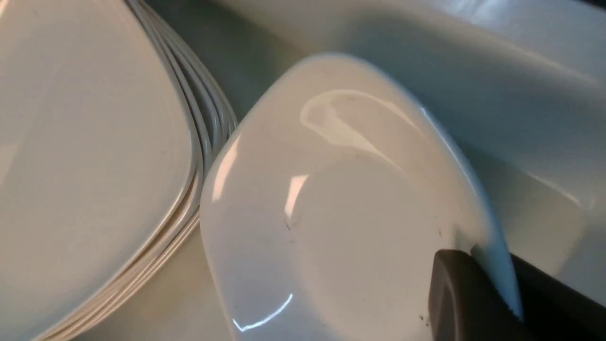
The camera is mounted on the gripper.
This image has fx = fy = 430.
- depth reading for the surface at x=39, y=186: 30.6 cm
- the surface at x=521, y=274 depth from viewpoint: 10.3 cm
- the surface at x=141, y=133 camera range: 26.7 cm
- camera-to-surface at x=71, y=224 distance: 29.1 cm
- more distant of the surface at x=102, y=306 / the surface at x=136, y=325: the surface at x=136, y=325
